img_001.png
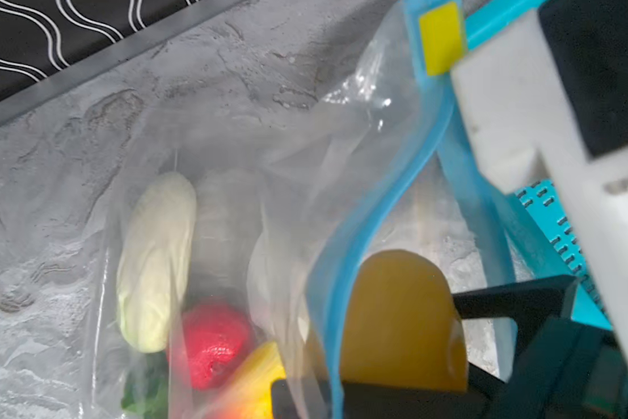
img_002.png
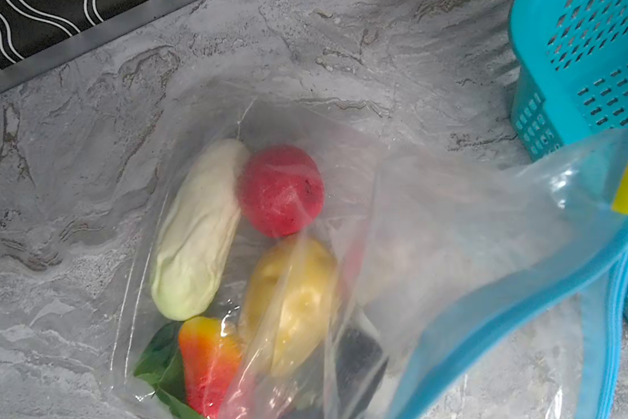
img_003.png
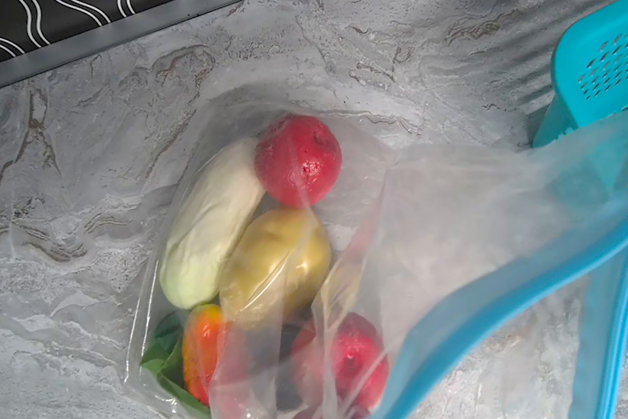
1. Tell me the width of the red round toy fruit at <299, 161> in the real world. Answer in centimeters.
Approx. 6.1 cm
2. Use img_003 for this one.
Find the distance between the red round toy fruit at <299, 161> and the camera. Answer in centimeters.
Approx. 26.4 cm
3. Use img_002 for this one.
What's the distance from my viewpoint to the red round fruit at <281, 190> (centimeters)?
Approx. 26.5 cm
